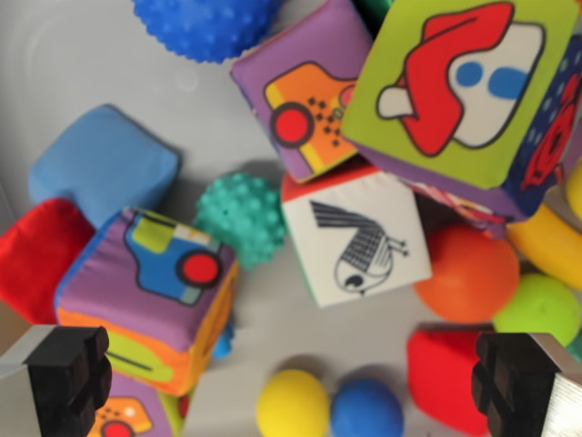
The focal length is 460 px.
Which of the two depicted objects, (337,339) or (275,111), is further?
(337,339)

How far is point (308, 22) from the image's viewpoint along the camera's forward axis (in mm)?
245

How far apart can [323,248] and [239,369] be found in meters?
0.18

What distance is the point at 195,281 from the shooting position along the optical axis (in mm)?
267

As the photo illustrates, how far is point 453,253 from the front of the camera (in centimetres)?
30.8

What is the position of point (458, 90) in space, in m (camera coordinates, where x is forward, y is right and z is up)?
(0.180, 0.062, 0.051)

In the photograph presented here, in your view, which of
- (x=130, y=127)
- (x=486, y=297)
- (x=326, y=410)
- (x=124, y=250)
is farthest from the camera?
(x=326, y=410)

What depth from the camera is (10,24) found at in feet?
1.06

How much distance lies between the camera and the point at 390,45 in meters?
0.20

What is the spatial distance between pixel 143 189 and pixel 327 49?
16.3 centimetres

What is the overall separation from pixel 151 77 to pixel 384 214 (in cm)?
19.3

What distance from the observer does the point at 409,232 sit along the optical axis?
0.934ft

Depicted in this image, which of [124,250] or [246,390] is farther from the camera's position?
[246,390]

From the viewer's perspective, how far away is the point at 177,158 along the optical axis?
343 mm

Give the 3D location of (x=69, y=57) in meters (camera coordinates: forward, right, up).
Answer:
(0.330, -0.163, 0.116)

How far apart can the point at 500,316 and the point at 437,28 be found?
232 mm

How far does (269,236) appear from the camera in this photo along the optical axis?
31.0 cm

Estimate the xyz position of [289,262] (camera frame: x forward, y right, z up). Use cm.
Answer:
(37.5, -0.7, -3.4)

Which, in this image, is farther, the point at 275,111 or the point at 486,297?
the point at 486,297

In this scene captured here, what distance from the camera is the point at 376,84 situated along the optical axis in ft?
0.66

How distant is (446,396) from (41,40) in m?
0.41

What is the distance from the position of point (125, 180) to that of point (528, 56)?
0.26 m

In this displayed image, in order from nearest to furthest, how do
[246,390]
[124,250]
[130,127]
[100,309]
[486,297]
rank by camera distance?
1. [100,309]
2. [124,250]
3. [486,297]
4. [130,127]
5. [246,390]
